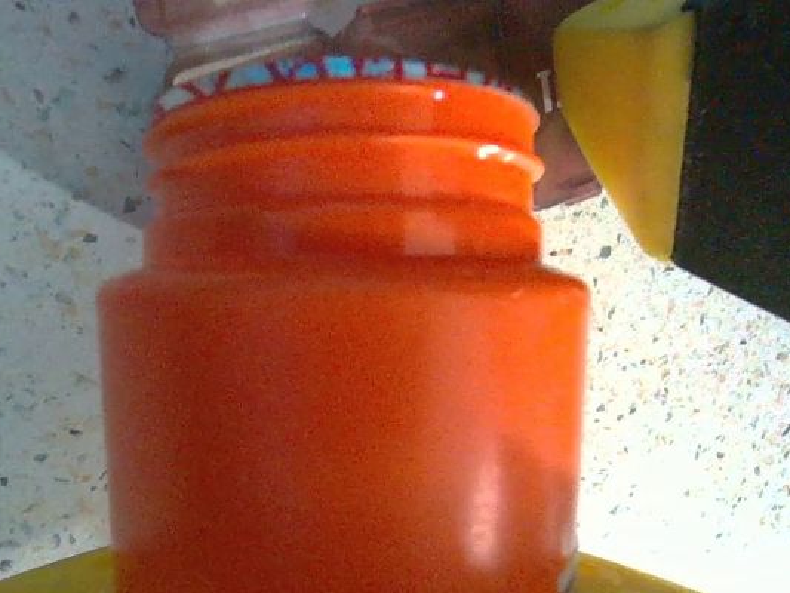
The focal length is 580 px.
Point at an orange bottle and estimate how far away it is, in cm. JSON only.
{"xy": [343, 344], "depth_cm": 4.9}
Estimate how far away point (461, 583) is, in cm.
5.3
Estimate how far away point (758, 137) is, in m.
0.066
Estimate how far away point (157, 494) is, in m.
0.055
